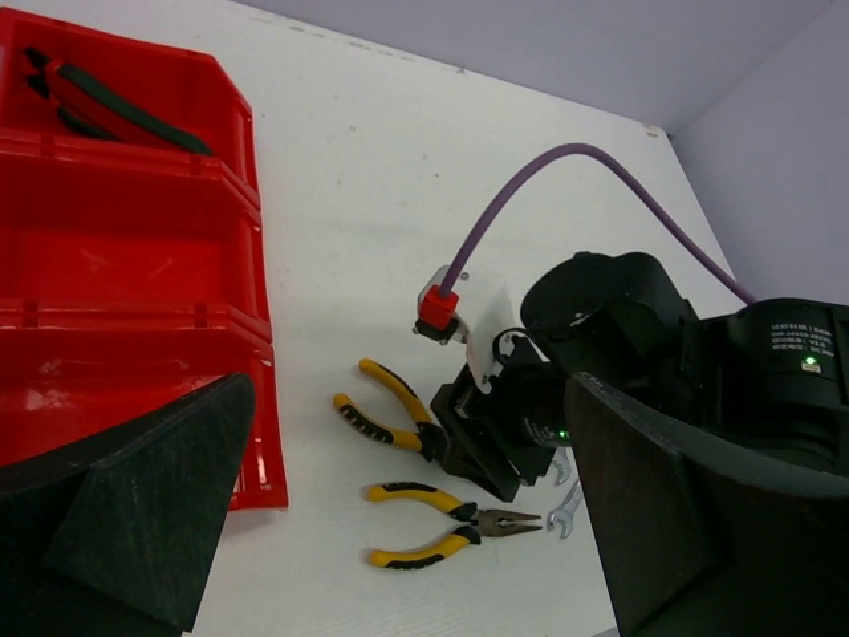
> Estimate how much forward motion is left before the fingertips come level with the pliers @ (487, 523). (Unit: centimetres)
6.2 centimetres
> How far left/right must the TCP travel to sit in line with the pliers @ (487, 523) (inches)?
Right 2.2 inches
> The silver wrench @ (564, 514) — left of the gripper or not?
No
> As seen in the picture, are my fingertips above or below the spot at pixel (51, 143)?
Below
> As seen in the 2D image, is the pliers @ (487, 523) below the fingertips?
Yes
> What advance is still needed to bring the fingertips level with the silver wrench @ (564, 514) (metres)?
0.085 metres
